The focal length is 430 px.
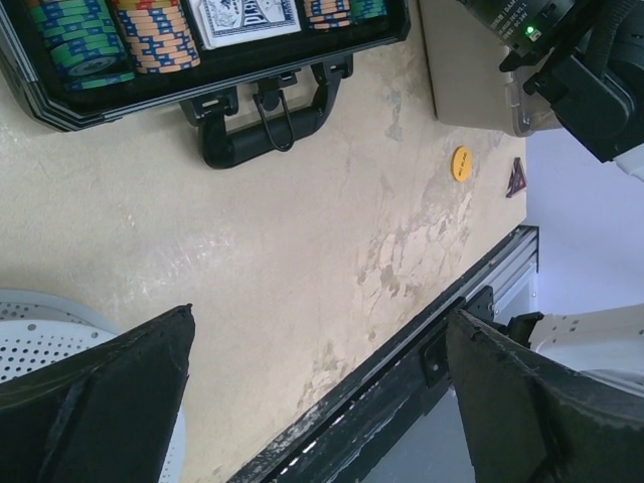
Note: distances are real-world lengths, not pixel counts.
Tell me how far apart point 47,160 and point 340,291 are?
29.2 cm

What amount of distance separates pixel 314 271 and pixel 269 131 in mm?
154

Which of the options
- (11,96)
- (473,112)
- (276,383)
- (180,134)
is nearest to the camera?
(11,96)

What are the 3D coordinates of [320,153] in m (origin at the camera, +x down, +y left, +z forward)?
(-0.085, 0.001, 0.418)

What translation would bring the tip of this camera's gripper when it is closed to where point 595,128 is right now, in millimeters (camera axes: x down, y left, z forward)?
(-91, -159, 93)

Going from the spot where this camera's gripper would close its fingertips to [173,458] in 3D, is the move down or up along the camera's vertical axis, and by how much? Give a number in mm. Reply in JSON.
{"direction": "down", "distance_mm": 116}

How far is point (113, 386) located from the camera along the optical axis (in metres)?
0.095

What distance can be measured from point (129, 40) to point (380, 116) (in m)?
0.275

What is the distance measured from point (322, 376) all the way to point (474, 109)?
344mm

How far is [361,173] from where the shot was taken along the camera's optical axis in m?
0.463

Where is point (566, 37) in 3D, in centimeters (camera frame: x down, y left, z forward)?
(-11.6, -13.9, 23.8)

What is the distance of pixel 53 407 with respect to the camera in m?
0.076

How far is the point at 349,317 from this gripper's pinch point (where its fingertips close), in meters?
0.345

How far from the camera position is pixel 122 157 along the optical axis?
0.298 m

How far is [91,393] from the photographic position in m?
0.086

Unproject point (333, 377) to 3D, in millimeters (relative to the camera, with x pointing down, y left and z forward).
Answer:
(153, -13, 485)

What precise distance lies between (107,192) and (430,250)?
40.9cm

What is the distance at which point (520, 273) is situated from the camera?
0.793m

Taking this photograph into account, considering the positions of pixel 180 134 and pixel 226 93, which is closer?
pixel 226 93

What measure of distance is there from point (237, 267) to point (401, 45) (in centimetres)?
30.4

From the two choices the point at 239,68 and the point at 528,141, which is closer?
the point at 239,68

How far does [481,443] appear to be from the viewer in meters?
0.108

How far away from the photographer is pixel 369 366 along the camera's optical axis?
0.527m

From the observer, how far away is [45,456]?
7.4 centimetres

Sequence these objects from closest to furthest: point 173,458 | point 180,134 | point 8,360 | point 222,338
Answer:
point 8,360
point 173,458
point 180,134
point 222,338

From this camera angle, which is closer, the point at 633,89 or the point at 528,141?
the point at 633,89

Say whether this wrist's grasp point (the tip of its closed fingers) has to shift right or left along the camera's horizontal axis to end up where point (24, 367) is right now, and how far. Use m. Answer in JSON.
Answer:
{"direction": "left", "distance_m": 0.147}
